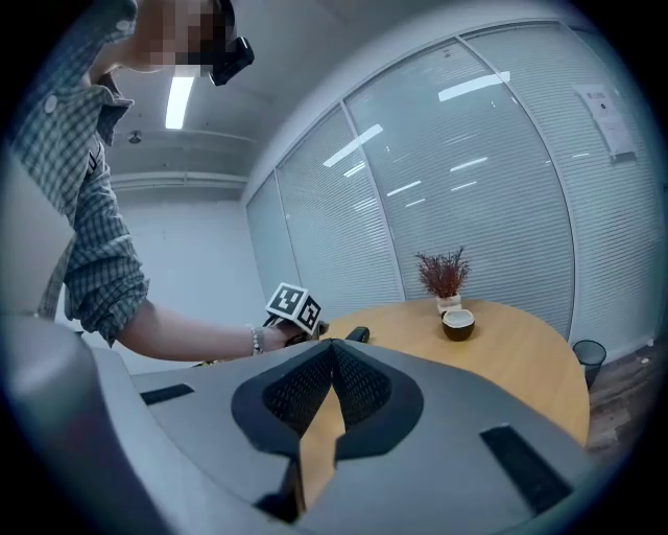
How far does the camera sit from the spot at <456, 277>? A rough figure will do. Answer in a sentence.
The camera is separated from the spot at <456, 277> by 48 cm.
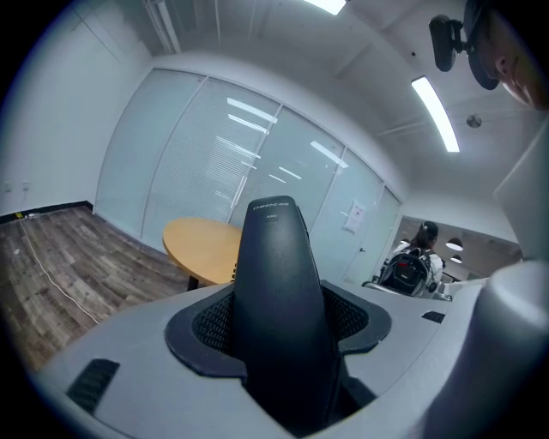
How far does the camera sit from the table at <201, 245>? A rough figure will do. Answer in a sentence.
The camera is separated from the table at <201, 245> by 66 cm.
